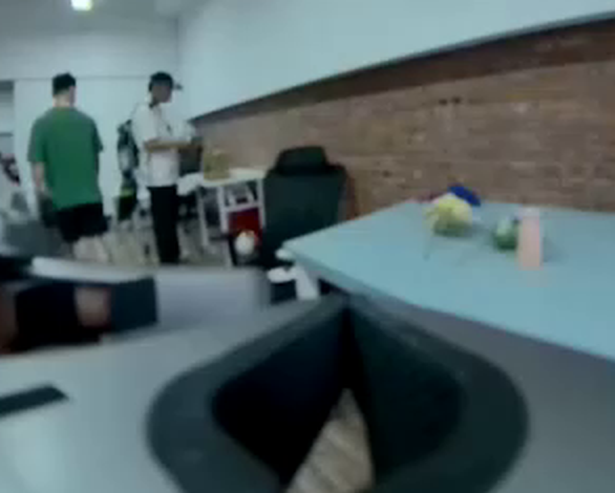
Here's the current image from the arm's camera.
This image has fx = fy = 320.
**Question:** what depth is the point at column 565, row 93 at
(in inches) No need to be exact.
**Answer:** About 31 inches

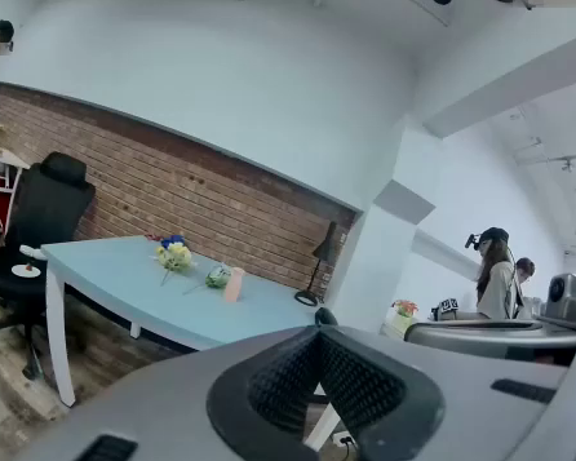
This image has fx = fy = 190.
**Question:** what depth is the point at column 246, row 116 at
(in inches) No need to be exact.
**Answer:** About 45 inches

